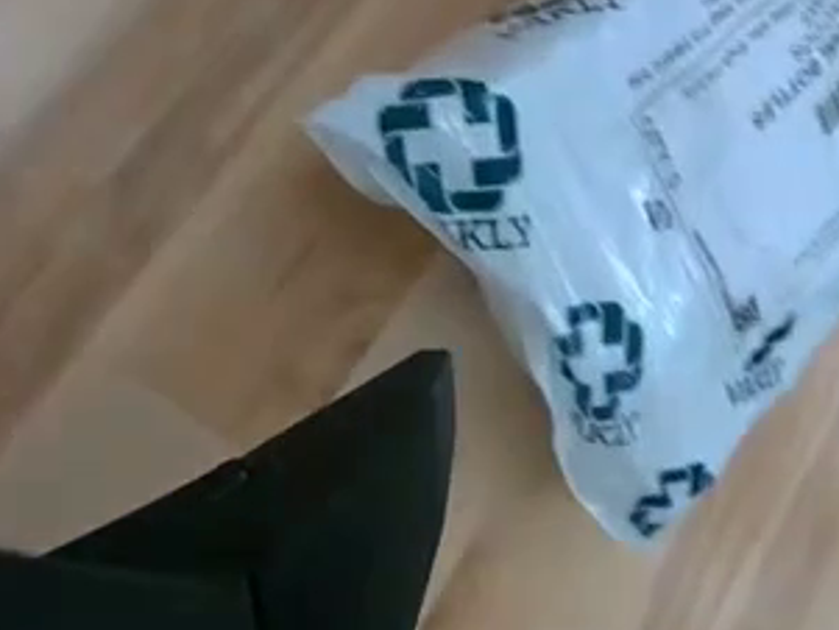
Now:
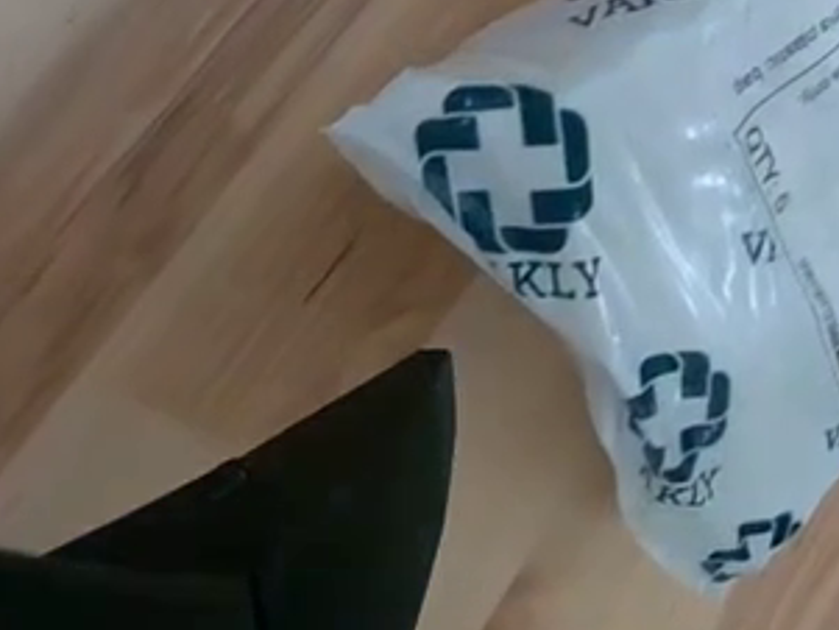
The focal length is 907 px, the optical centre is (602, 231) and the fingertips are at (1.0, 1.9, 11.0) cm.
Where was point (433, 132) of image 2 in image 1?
[393, 116]
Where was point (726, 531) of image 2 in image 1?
[648, 475]
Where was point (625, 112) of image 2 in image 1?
[545, 100]
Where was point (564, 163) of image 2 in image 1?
[498, 137]
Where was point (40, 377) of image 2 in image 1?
[46, 352]
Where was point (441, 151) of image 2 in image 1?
[400, 131]
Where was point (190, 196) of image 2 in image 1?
[175, 198]
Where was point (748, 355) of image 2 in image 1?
[656, 309]
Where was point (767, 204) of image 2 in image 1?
[662, 181]
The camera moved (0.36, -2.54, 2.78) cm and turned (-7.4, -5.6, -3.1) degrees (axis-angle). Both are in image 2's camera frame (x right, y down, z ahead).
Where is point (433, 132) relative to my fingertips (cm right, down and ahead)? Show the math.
Match in image 1: (393, 116)
Lens distortion: small
With the camera's turn undone = (393, 116) rotated by (7.4, 5.6, 3.1) degrees = (490, -12)
Disparity in y = -12 − 132 = -144 px
Pixels from centre = -12 − 231 = -243 px
Depth = (focal length × move down − pixels from centre × move ahead) / disparity = (907 × (-2.54) − (-243) × 2.78) / (-144) = (-2303.78 − (-675.54)) / (-144) = -1628.24 / (-144) = 11.3 cm
Right of the camera = (x − centre x) × depth / focal length = (433 − 602) × 11.3 / 907 = -2.1 cm
Down from the camera = (y − centre y) × depth / focal length = (132 − 231) × 11.3 / 907 = -1.2 cm
Offset = (right, down, depth) − fingertips = (-2.1, -1.2, 11.3) − (1.0, 1.9, 11.0) = (-3.1, -3.1, 0.3) cm
Would the fingertips close on that exact spot? no
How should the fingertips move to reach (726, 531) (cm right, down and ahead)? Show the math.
Match in image 1: (648, 475)
Lens distortion: small
With the camera's turn undone = (648, 475) rotated by (7.4, 5.6, 3.1) degrees = (725, 359)
Disparity in y = 359 − 531 = -172 px
Pixels from centre = 359 − 231 = 128 px
Depth = (focal length × move down − pixels from centre × move ahead) / disparity = (907 × (-2.54) − 128 × 2.78) / (-172) = (-2303.78 − 355.84) / (-172) = -2659.62 / (-172) = 15.5 cm
Right of the camera = (x − centre x) × depth / focal length = (726 − 602) × 15.5 / 907 = 2.1 cm
Down from the camera = (y − centre y) × depth / focal length = (531 − 231) × 15.5 / 907 = 5.1 cm
Offset = (right, down, depth) − fingertips = (2.1, 5.1, 15.5) − (1.0, 1.9, 11.0) = (1.1, 3.2, 4.5) cm
Would the fingertips close on that exact spot? no
